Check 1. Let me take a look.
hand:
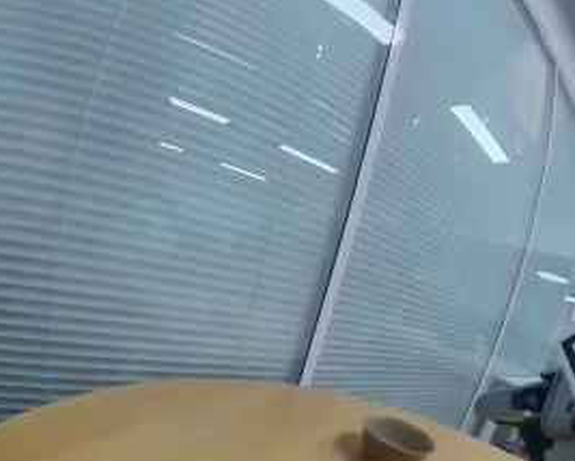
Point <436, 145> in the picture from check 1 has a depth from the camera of 88.2 centimetres.
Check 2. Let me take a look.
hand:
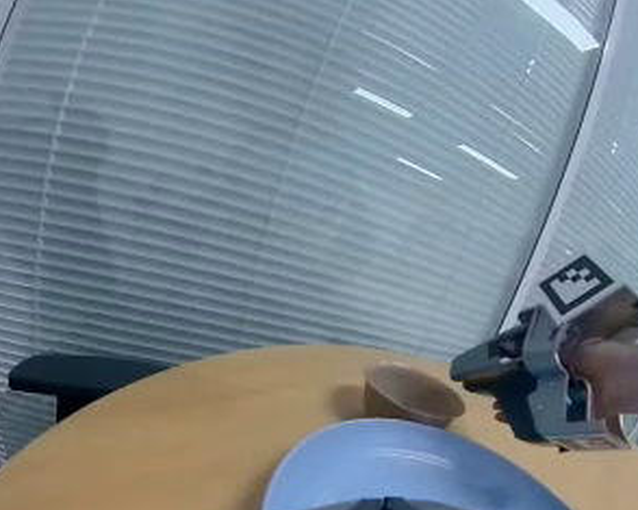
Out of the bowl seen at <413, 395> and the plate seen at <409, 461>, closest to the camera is the plate.
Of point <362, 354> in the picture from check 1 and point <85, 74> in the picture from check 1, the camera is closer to point <85, 74> in the picture from check 1.
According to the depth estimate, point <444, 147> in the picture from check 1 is 90.6 centimetres from the camera.
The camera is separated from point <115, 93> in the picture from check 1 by 48.1 centimetres.
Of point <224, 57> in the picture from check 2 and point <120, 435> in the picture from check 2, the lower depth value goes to point <120, 435> in the picture from check 2.
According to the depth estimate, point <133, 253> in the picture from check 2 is 50.7 centimetres from the camera.
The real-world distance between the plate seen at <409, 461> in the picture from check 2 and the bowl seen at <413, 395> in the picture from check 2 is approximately 11.0 centimetres.
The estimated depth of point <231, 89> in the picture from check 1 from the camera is 58.4 centimetres.
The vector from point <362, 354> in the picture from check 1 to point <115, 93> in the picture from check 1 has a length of 77.3 centimetres.
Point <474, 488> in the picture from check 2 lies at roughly 20.4 centimetres from the camera.
